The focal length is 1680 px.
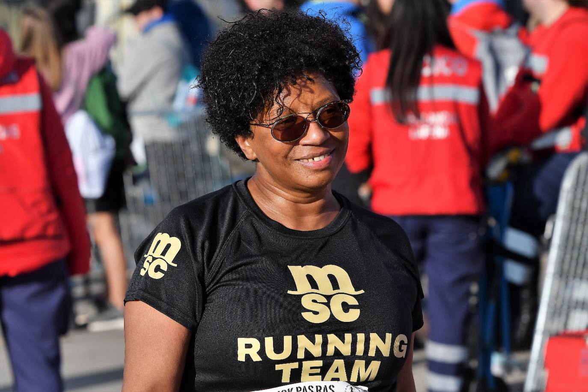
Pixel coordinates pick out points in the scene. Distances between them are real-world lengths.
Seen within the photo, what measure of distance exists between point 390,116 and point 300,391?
472 cm

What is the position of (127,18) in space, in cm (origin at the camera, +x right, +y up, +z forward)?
(-228, 243, 2299)

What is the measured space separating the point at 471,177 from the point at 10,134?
8.63 feet

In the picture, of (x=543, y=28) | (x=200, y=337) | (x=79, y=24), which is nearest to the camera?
(x=200, y=337)

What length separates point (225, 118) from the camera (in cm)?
472

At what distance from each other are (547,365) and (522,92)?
3157 mm

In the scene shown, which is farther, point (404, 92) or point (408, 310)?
point (404, 92)

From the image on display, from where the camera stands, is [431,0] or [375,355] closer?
[375,355]

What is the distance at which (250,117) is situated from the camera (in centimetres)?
458

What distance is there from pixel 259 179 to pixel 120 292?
7815mm

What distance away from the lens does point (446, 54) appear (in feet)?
28.7

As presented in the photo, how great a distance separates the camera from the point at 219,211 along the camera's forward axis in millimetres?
4505

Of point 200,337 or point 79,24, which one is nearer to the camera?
point 200,337

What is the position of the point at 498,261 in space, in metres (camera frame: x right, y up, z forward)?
(1.21, -0.39, 9.96)

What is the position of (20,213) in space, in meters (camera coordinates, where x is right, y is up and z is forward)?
(-1.20, -0.08, 7.36)

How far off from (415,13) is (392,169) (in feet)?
2.74

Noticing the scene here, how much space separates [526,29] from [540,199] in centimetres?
702

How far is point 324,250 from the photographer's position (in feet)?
14.8

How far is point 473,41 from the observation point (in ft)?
38.6

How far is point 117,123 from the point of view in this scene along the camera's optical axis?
12115 mm

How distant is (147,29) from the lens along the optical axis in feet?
47.5

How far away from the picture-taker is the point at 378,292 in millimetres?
4490

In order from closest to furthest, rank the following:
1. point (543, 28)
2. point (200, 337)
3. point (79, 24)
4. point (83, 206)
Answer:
point (200, 337)
point (83, 206)
point (543, 28)
point (79, 24)
